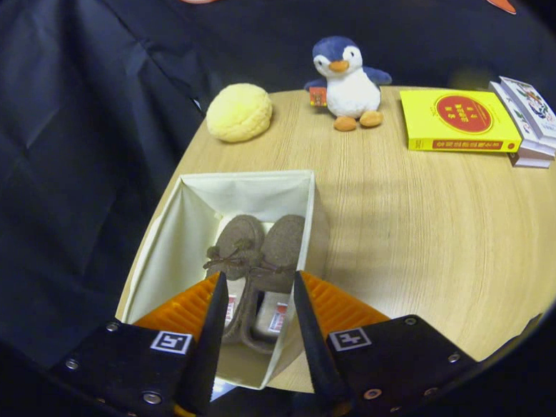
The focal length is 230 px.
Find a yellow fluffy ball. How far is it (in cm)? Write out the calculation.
Location: (239, 113)
Edges: (206, 113), (272, 113)
Apparent size = 272 - 206 = 66 px
True size: about 16.3 cm
Depth = focal length * true size / apparent size = 230 * 16.3 / 66 = 56.8 cm
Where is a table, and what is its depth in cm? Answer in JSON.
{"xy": [438, 236], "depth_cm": 29.3}
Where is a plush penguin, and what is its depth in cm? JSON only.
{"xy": [345, 85], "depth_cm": 43.1}
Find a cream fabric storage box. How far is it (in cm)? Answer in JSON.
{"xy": [168, 236], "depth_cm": 31.2}
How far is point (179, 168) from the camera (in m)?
0.708
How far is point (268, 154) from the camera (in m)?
0.555
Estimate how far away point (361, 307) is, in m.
0.093
